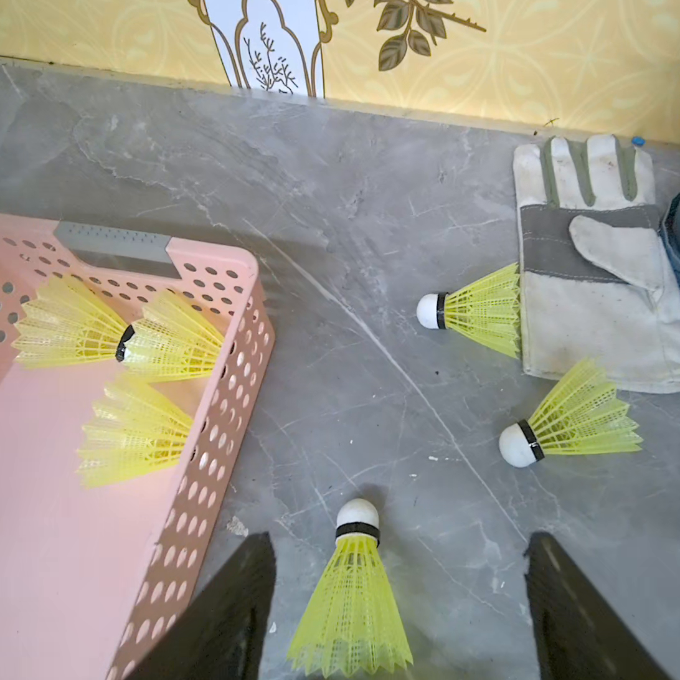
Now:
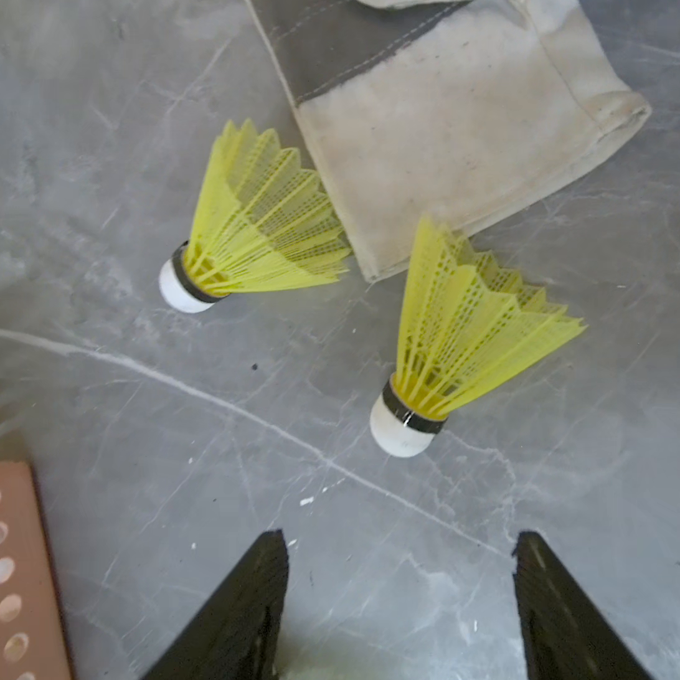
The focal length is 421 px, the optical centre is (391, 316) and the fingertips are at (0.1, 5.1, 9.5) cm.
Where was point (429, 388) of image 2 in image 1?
[552, 431]
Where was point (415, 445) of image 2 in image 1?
[526, 460]
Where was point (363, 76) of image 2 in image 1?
[562, 280]
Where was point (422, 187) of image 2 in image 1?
[572, 346]
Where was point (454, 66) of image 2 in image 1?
[609, 305]
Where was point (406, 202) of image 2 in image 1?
[562, 347]
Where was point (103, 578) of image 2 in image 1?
[282, 425]
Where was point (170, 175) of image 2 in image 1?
[435, 255]
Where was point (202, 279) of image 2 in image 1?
[449, 313]
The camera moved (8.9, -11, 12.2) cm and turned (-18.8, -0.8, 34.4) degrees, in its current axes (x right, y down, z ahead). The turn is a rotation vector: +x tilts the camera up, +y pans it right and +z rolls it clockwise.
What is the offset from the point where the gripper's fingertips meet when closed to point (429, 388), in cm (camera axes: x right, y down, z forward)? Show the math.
Match in image 1: (552, 431)
Lens distortion: small
Corrected for the turn = (552, 431) rotated by (18.8, 0.8, -34.4) degrees = (556, 185)
Disparity in y = 185 − 388 = -203 px
Pixels from centre = 185 − 316 = -131 px
Depth = (focal length × move down − pixels from centre × move ahead) / disparity = (421 × (-11) − (-131) × 12.2) / (-203) = (-4631 − (-1598.2)) / (-203) = -3032.8 / (-203) = 14.9 cm
Right of the camera ≈ 1.3 cm
Down from the camera ≈ 2.4 cm
From the fingertips = (right, down, depth) − fingertips = (1.3, 2.4, 14.9) − (0.1, 5.1, 9.5) = (1.2, -2.7, 5.4) cm
Between the fingers? no
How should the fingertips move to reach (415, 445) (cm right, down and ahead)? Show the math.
Match in image 1: (526, 460)
Lens distortion: small
Corrected for the turn = (526, 460) rotated by (18.8, 0.8, -34.4) degrees = (546, 225)
Disparity in y = 225 − 445 = -220 px
Pixels from centre = 225 − 316 = -91 px
Depth = (focal length × move down − pixels from centre × move ahead) / disparity = (421 × (-11) − (-91) × 12.2) / (-220) = (-4631 − (-1110.2)) / (-220) = -3520.8 / (-220) = 16.0 cm
Right of the camera ≈ 0.9 cm
Down from the camera ≈ 4.6 cm
From the fingertips = (right, down, depth) − fingertips = (0.9, 4.6, 16.0) − (0.1, 5.1, 9.5) = (0.8, -0.5, 6.5) cm
Between the fingers? no
